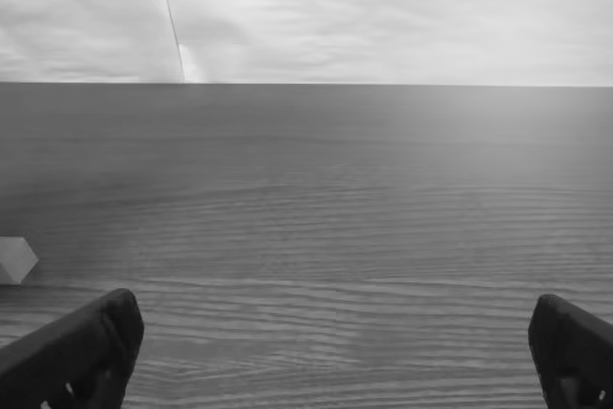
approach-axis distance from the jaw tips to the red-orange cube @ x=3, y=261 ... 6.2 inches
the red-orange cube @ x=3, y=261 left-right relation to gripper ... left
